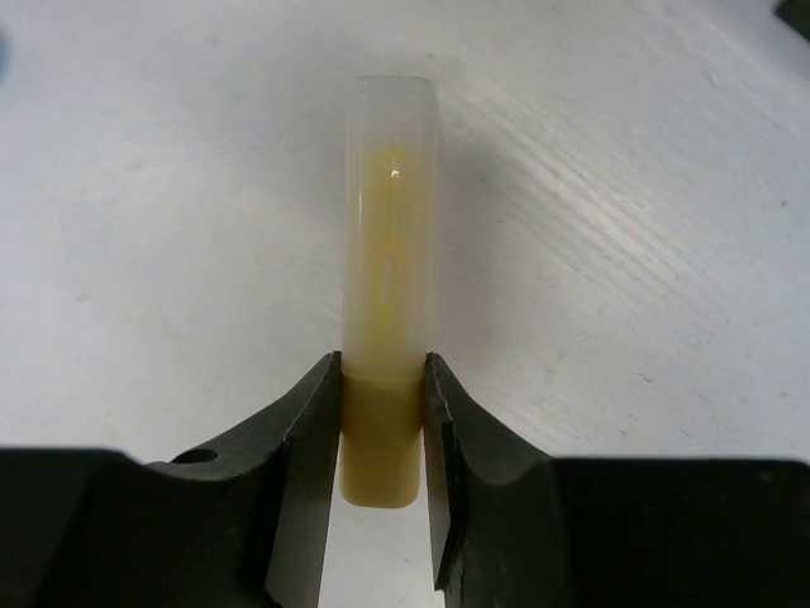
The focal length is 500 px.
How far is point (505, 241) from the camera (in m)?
0.160
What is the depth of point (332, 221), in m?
0.165
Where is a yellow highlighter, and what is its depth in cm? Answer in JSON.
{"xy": [392, 145], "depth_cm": 12.7}
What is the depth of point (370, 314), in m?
0.133
